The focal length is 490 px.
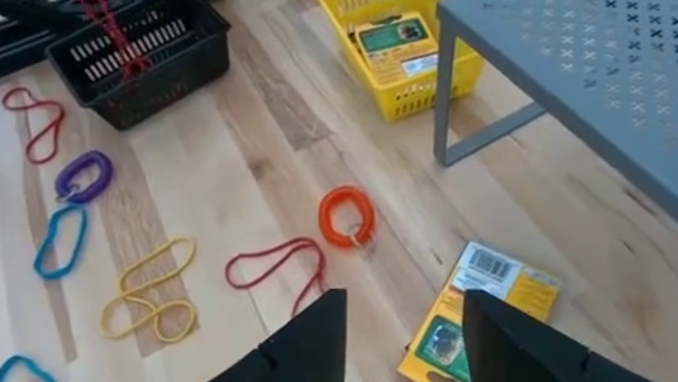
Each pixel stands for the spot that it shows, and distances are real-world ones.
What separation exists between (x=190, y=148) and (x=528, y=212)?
309mm

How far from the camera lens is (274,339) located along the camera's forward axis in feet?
0.253

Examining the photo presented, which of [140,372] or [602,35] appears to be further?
[140,372]

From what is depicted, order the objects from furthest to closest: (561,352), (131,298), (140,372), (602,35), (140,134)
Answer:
(140,134), (131,298), (140,372), (602,35), (561,352)

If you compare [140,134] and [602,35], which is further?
[140,134]

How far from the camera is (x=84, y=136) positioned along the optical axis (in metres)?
0.500

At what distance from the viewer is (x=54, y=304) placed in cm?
39.2

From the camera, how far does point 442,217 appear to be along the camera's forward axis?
389mm

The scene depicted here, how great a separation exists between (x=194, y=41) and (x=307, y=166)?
23.4cm

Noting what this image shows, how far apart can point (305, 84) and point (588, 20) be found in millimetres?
285

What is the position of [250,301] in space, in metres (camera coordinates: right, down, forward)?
(-0.067, 0.084, 0.370)

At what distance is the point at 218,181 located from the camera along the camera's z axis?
0.443m

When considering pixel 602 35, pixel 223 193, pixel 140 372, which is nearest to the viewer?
pixel 602 35

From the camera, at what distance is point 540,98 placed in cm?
25.3

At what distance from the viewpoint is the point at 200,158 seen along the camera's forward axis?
0.462 metres

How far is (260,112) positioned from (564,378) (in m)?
0.449

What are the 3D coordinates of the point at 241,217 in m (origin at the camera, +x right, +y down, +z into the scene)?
(-0.082, 0.023, 0.416)

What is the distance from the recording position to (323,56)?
52.2cm

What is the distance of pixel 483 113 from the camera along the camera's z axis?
1.462ft

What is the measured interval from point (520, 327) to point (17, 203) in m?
0.499

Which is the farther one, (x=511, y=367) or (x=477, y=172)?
(x=477, y=172)

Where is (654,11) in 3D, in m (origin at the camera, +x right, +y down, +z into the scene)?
(0.176, -0.100, 0.270)

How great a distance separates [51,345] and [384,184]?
28.7cm
